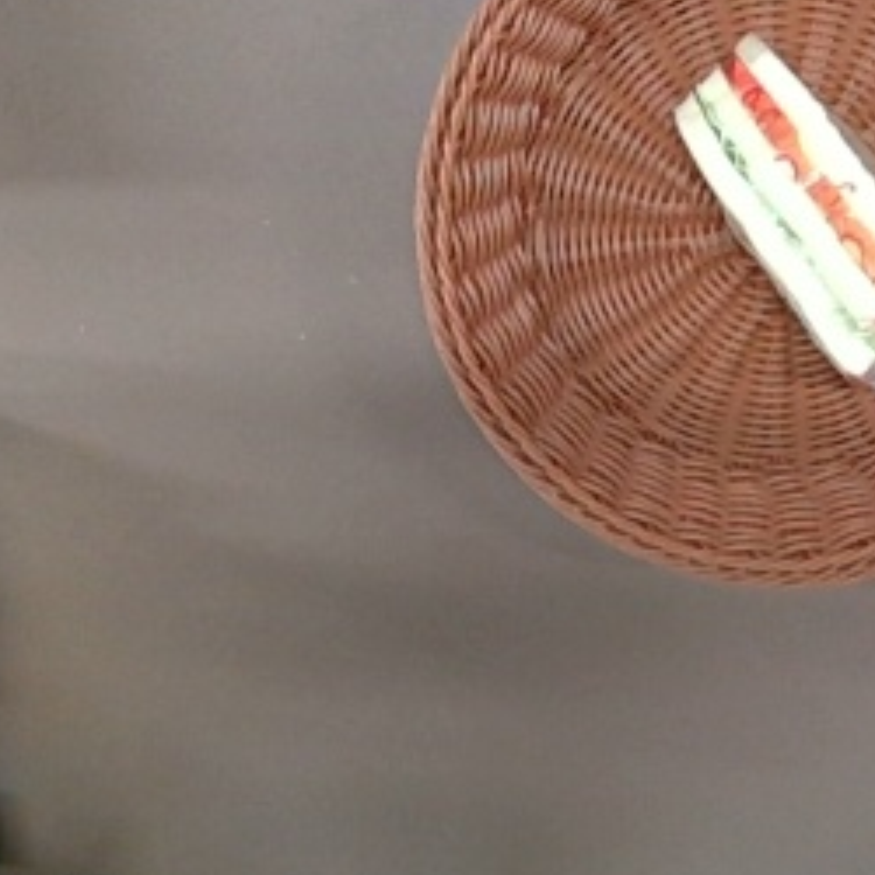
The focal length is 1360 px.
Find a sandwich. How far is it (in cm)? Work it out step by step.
Location: (817, 208)
Opposite edges: (756, 254), (873, 171)
Span in pixels = sqrt((873 - 756)^2 + (254 - 171)^2) = 143 px
Physical span: about 5.1 cm
Depth = focal length * physical span / span in pixels = 1360 * 5.1 / 143 = 48.5 cm
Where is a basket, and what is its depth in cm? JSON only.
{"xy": [568, 362], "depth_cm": 59.6}
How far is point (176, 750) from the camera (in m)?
0.683
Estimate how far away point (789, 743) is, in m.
0.653
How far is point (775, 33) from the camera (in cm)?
55.0
